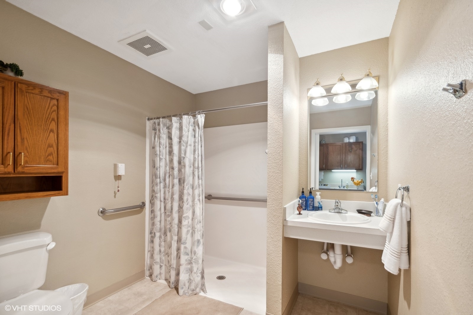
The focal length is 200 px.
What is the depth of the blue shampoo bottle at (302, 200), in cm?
195.7
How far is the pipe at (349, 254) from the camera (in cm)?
179.0
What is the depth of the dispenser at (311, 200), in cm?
191.9
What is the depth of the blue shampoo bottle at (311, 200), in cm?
191.9
